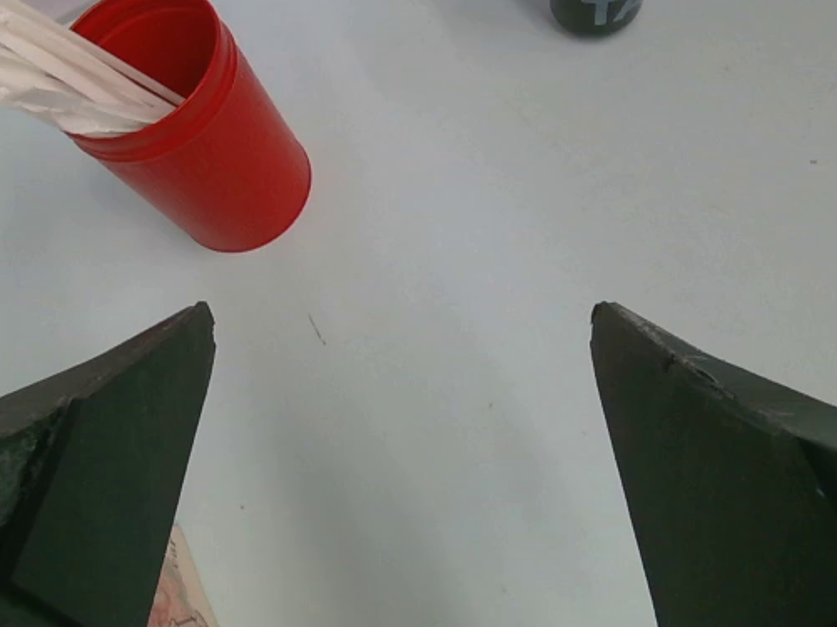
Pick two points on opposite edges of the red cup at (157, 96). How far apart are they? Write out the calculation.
Real span ≈ 18.1 cm
Endpoints: (99, 3), (253, 248)
Span in the image = √((253 − 99)² + (248 − 3)²) = 289 px
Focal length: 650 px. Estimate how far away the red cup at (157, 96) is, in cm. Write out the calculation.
Distance from the camera = focal length × real span ÷ span in the image = 650 × 18.1 ÷ 289 = 40.7 cm
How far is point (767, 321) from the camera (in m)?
0.383
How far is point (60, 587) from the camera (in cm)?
8.5
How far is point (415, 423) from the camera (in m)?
0.401
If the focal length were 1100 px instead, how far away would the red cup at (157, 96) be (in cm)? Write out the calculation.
Distance from the camera = focal length × real span ÷ span in the image = 1100 × 18.1 ÷ 289 = 68.9 cm
